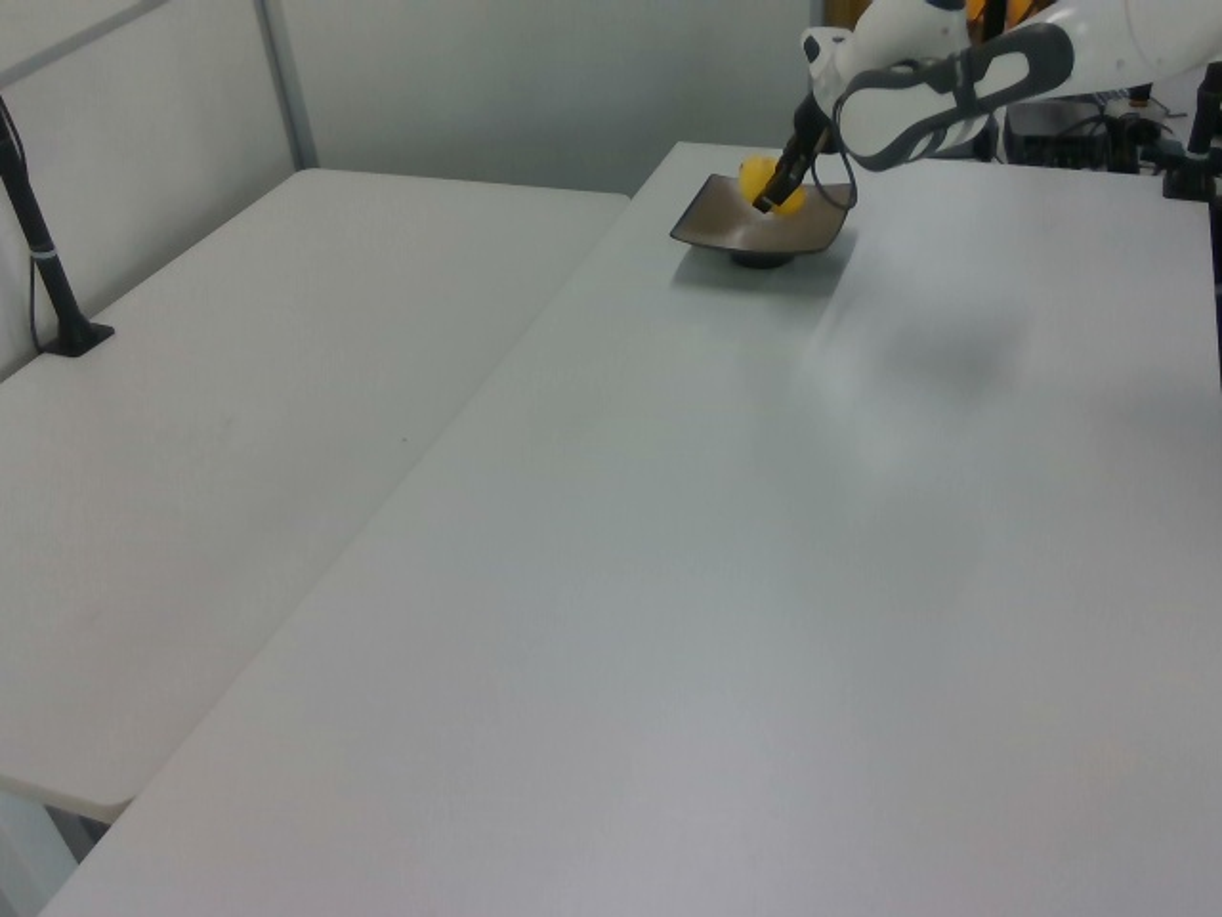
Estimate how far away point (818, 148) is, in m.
1.389
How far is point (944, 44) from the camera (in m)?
1.219
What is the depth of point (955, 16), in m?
1.211
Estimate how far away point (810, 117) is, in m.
1.368
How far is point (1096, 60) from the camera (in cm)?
105.0
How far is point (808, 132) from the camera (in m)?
1.380
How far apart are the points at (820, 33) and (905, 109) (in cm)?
24.6
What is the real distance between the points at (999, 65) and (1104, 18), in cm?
9.5
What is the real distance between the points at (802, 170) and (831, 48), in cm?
15.4
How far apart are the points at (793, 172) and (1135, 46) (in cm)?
44.3
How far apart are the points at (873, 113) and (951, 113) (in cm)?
8.2
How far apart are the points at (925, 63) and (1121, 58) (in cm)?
23.0
